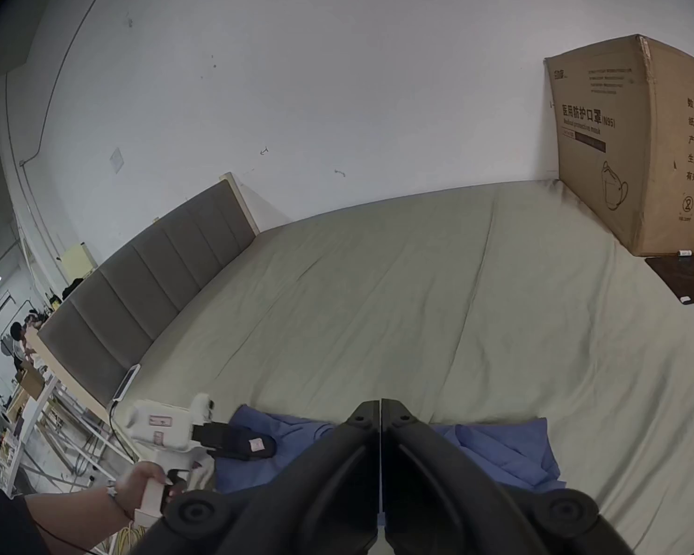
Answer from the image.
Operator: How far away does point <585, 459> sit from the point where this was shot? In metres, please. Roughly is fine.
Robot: Close to 0.17 m.
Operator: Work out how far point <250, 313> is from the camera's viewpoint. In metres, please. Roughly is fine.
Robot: The camera is 0.71 m from point <250, 313>.
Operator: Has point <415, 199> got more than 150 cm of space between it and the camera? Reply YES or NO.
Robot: NO
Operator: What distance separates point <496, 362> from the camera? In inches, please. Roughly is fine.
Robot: I'd estimate 13 in.
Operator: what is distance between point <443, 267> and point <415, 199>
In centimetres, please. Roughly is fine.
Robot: It comes to 53 cm.
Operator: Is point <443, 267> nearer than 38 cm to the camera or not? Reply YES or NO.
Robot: NO
